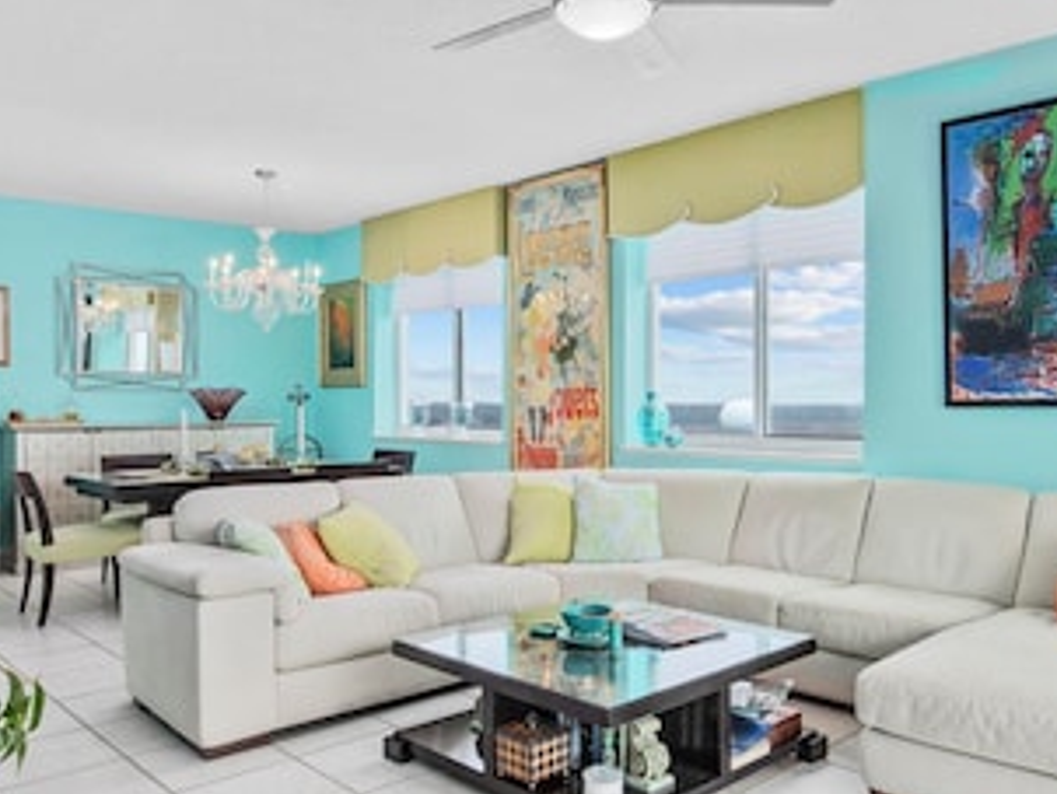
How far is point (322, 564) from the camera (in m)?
3.584
